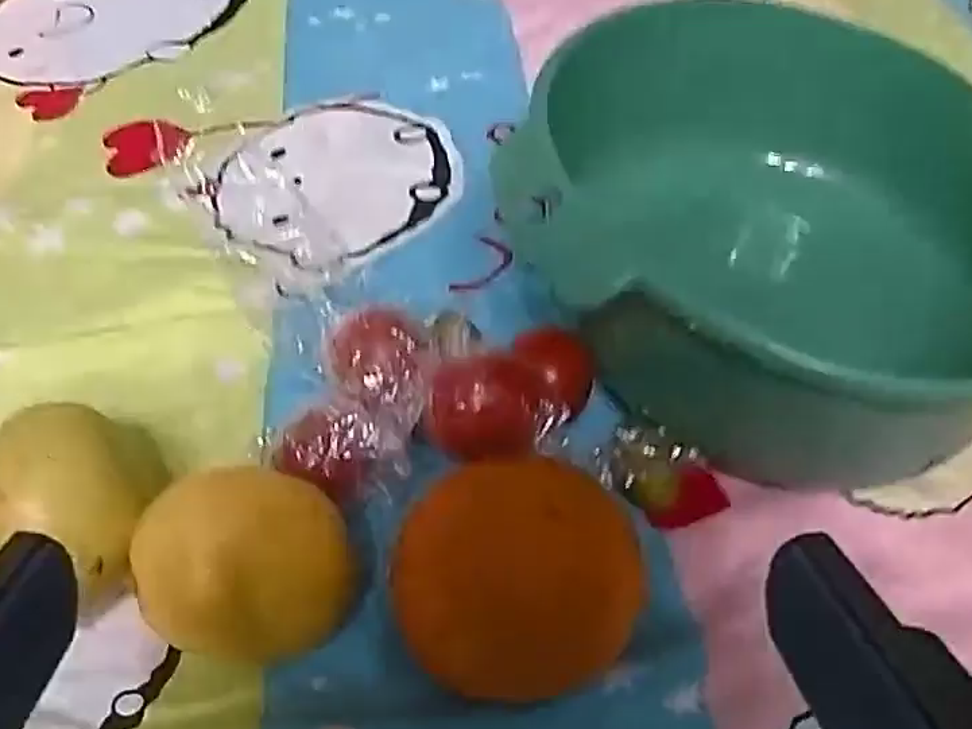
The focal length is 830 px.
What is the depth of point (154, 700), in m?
0.20
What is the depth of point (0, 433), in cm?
20.3
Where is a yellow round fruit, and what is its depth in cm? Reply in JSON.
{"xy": [237, 557], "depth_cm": 18.6}
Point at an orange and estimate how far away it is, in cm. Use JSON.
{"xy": [514, 563], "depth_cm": 18.4}
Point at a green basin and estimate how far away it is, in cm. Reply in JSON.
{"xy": [806, 254], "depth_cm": 32.0}
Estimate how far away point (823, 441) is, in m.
0.20
